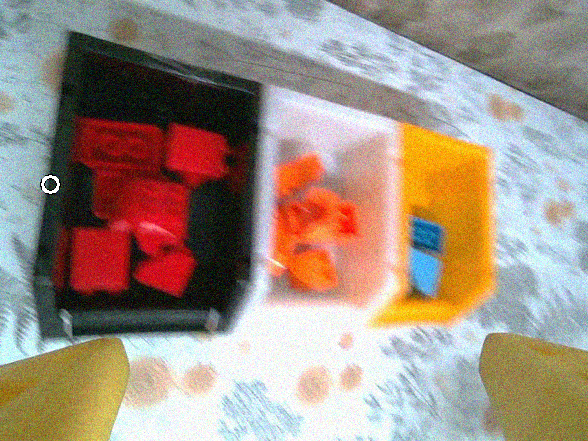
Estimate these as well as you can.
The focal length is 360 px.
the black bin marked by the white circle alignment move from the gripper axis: Left: 13 centimeters, up: 1 centimeter
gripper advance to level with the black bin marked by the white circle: 11 centimeters
